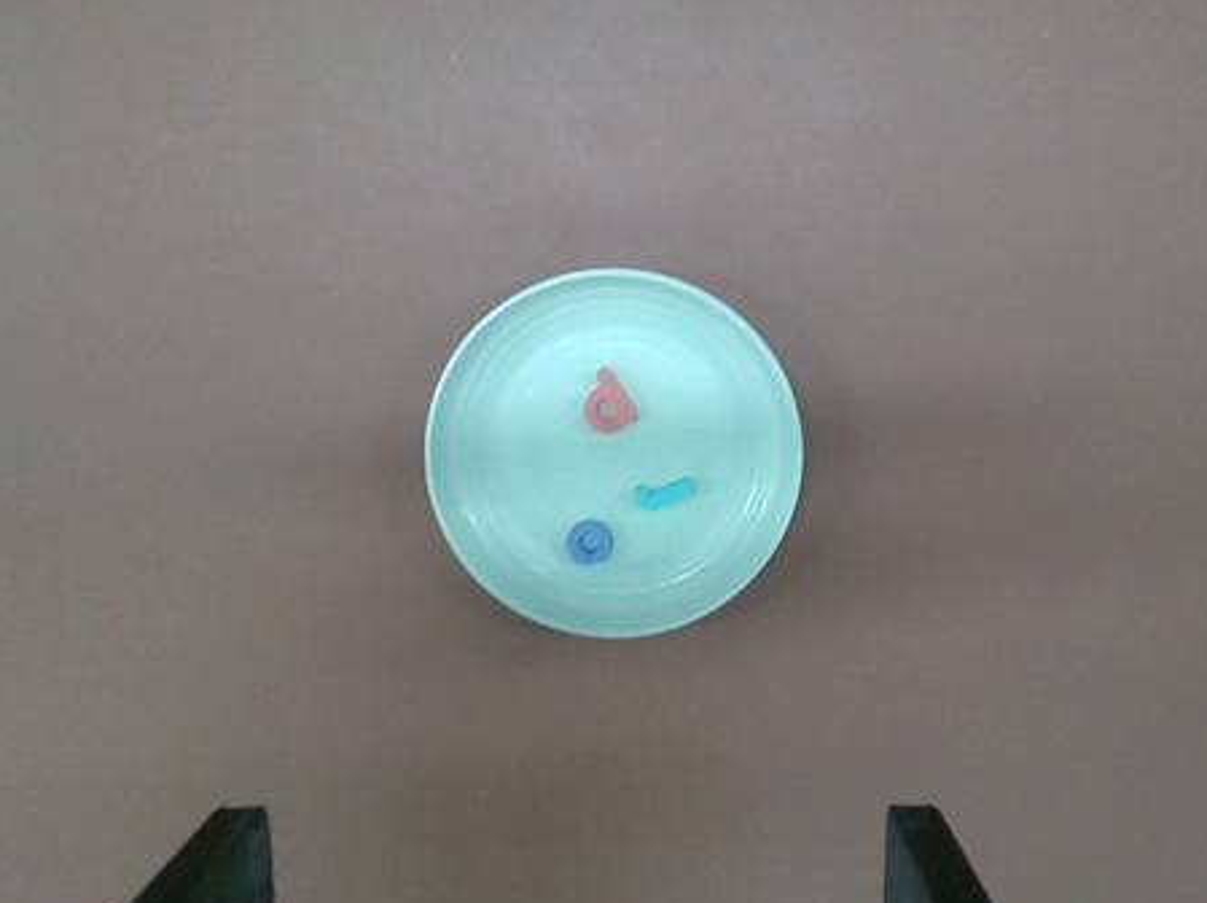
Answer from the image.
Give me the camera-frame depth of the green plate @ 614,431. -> Roughly 0.563 m from the viewpoint.
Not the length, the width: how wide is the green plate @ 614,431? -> The green plate @ 614,431: about 0.196 m.
